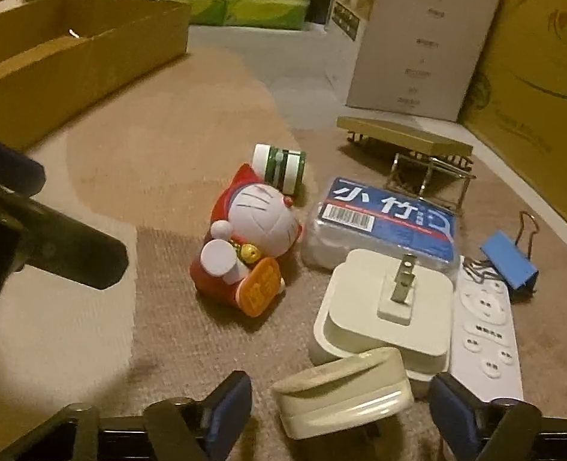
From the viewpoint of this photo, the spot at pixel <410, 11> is 38.6 cm away.
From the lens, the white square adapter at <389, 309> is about 18.9 cm away.
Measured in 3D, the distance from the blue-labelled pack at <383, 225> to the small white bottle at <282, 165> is 8.0 cm.
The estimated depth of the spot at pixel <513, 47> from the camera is 38.0 cm.
